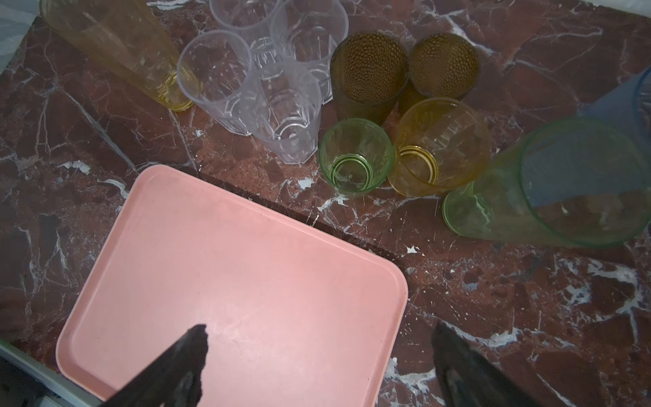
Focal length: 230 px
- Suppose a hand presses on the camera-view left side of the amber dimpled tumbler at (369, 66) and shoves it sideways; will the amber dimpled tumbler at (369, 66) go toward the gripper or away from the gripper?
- Away from the gripper.
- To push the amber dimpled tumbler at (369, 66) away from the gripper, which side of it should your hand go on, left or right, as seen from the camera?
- Left.
